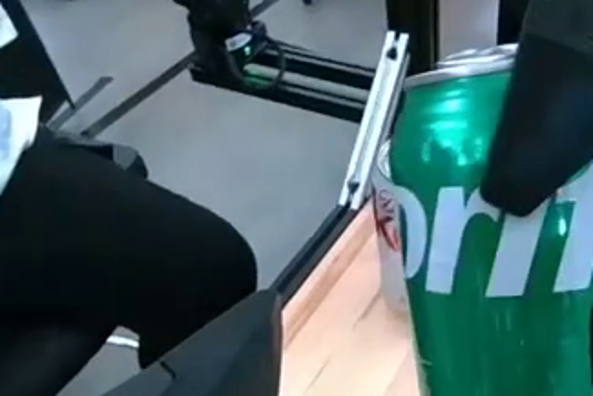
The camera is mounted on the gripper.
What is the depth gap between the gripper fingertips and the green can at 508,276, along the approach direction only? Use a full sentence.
Ignoring sideways offset, the green can at 508,276 is ahead of the fingertips along the tool axis by 1.2 centimetres.
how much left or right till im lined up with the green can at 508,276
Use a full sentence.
In the left-right direction, the green can at 508,276 is displaced from the claw by 1.4 centimetres right.
